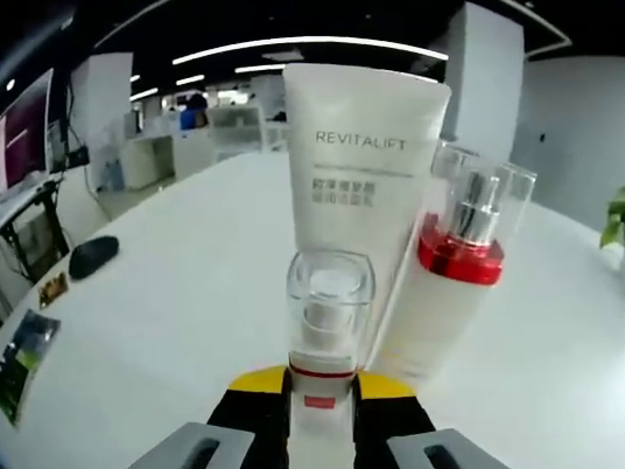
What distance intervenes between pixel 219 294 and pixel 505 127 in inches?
112.71

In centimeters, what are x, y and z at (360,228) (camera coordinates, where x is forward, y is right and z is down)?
(9.0, 1.8, -0.2)

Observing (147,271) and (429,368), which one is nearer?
(429,368)

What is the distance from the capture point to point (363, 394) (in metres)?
0.078

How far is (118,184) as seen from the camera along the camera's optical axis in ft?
8.833

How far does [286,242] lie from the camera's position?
1.110 feet

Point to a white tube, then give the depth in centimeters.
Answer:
(364, 163), 8.2 centimeters

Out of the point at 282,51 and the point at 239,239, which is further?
the point at 282,51

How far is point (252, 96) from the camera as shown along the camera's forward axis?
13.204 ft

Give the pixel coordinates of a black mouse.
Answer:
(92, 257)

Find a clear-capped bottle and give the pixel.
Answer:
(329, 315)

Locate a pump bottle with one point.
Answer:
(460, 281)

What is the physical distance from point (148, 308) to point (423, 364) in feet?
0.836

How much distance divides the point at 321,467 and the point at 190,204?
476 millimetres

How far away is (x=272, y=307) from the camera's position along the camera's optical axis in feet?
0.751

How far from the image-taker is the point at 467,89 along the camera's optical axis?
1.765m

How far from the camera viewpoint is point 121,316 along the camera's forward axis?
0.636 ft

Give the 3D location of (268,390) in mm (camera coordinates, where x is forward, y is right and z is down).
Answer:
(77, -17, 57)

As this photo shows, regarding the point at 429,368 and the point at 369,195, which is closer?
the point at 369,195

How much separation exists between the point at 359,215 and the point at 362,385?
68 mm

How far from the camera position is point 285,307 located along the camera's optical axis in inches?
9.07
